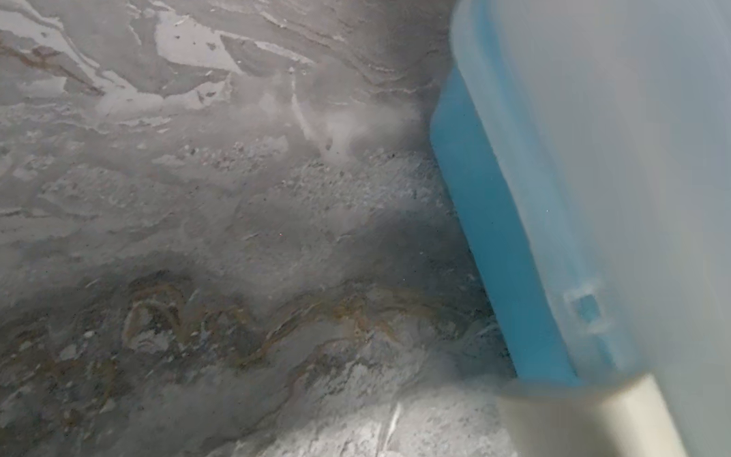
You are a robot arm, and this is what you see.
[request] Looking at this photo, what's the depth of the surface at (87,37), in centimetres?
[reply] 18 cm
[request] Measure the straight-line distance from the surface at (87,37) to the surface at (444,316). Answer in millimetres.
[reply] 167 mm
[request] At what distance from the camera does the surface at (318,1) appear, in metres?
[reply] 0.20 m
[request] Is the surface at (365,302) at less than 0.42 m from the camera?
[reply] yes
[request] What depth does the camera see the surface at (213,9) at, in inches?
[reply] 8 in
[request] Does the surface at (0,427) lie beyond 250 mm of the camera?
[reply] no
